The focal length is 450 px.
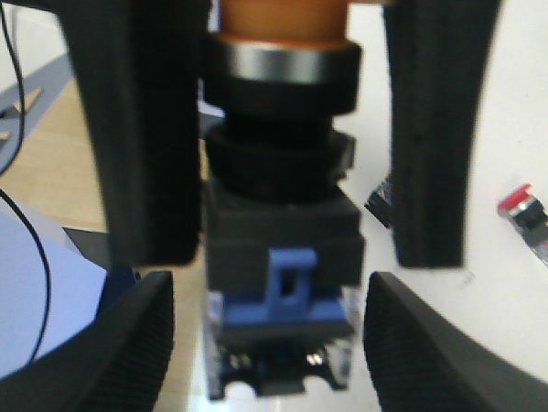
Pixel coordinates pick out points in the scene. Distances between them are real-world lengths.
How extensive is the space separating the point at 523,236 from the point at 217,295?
431 mm

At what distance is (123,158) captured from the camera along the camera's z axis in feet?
0.276

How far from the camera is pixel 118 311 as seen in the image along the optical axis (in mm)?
88

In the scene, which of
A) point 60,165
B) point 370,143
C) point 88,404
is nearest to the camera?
point 88,404

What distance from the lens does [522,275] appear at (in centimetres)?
44.2

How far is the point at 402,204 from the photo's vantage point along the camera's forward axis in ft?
0.297

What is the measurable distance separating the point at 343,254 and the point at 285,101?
3.1cm

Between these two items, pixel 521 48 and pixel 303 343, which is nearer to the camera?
pixel 303 343

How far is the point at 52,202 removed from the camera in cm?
114.5

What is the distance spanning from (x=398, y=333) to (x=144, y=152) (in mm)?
61

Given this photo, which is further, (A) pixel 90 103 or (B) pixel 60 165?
(B) pixel 60 165

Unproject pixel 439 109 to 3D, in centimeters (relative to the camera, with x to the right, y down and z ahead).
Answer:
(2.9, -1.7, 8.0)

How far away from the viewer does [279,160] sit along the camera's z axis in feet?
0.269

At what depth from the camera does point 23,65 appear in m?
0.442

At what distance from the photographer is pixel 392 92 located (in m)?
0.085

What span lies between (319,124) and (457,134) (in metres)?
0.025

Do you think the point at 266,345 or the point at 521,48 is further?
the point at 521,48

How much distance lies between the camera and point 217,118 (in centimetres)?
12.5

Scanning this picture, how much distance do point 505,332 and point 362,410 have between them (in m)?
0.155

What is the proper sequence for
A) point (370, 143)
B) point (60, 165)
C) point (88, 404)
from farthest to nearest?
point (60, 165) → point (370, 143) → point (88, 404)

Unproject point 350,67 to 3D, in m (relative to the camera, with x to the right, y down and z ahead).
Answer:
(0.014, -0.025, 0.082)

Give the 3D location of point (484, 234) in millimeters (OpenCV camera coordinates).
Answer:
(209, 28, 453)

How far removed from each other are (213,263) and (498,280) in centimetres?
41.9
